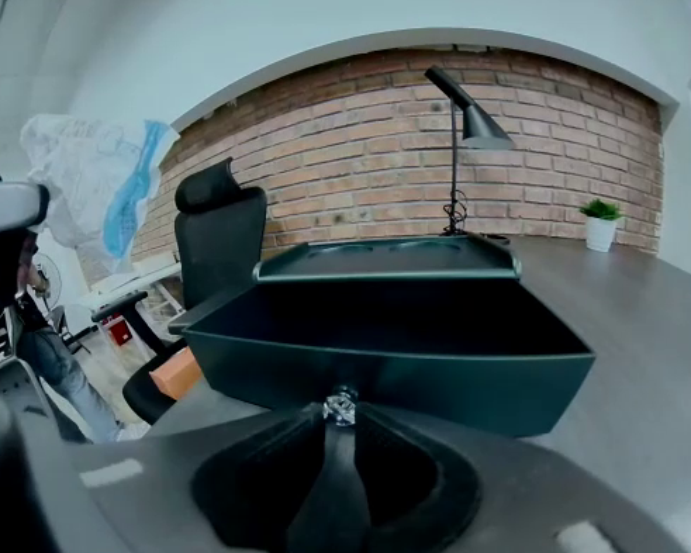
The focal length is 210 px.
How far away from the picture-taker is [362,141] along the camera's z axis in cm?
71.1

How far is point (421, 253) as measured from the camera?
20.0 cm

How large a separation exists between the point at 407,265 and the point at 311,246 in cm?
17.7

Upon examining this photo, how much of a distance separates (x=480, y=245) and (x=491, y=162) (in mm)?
670

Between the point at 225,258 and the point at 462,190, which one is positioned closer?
the point at 462,190

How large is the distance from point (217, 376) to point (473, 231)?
0.85 m

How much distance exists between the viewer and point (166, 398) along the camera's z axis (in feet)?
1.57

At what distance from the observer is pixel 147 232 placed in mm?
1149

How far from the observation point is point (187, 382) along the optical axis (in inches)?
19.83

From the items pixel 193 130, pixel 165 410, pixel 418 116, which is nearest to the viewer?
pixel 165 410

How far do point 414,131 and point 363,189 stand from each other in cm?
27.3

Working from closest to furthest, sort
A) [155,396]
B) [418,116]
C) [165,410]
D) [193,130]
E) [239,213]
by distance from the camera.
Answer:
[165,410] → [155,396] → [418,116] → [239,213] → [193,130]

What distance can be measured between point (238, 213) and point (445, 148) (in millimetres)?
787

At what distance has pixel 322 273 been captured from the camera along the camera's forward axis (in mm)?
179

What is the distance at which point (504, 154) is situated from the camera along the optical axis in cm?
60.0

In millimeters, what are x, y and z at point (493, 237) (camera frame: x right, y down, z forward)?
(493, -140, 633)

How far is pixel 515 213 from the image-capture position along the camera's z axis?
65.2 centimetres

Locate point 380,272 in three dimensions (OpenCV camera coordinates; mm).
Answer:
(27, -3, 164)

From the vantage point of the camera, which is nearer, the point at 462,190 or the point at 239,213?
the point at 462,190

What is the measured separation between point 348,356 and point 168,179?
1.47 m

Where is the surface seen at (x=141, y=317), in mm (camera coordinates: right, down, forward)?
(-833, 147, 647)

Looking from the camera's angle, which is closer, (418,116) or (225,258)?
(418,116)

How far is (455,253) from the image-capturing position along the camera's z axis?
0.619ft
